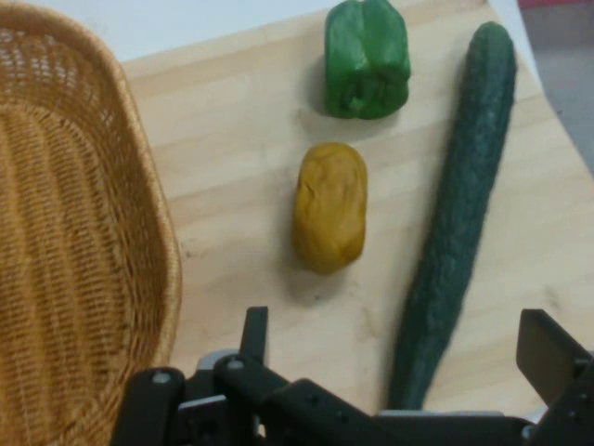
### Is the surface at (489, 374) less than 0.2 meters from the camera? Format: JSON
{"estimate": false}

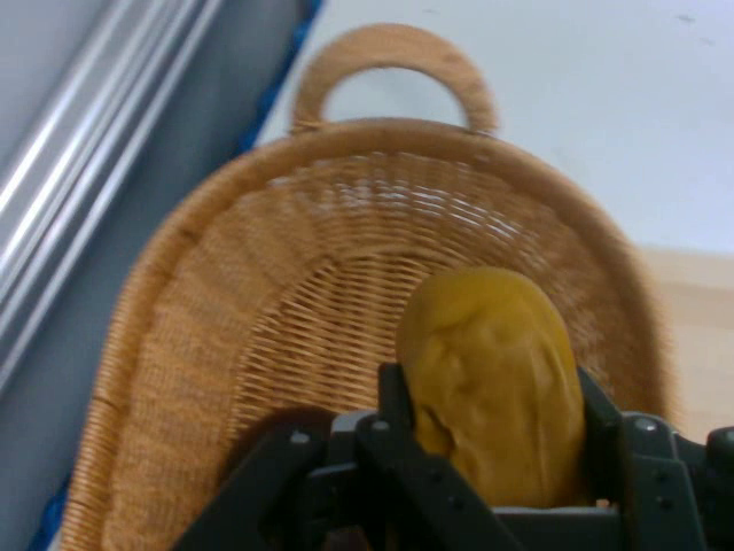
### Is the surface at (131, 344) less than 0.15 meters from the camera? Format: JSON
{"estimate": false}

